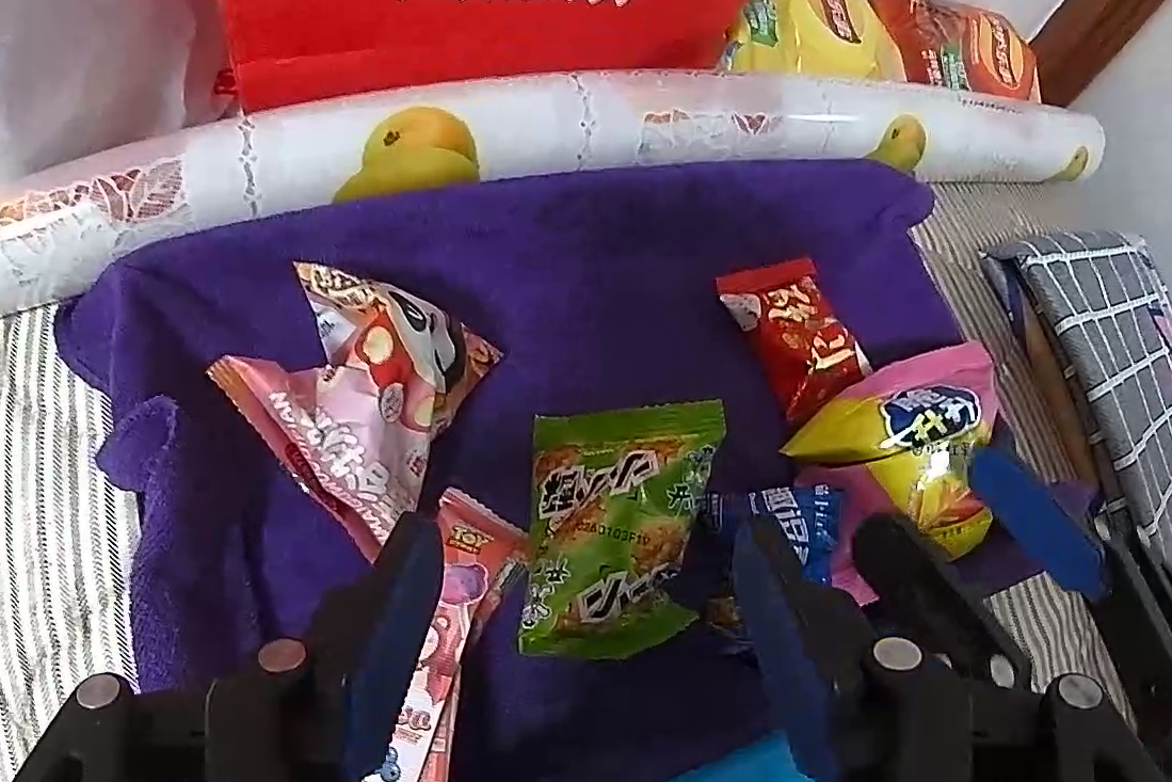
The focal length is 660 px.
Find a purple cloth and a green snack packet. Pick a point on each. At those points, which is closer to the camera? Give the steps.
Purple cloth: pixel (600, 260), depth: about 26.5 cm
Green snack packet: pixel (616, 527), depth: about 17.6 cm
Compare the depths: 17.6 < 26.5
Closer to the camera: green snack packet
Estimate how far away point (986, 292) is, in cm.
35.0
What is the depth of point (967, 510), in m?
0.216
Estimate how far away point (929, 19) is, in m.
0.380
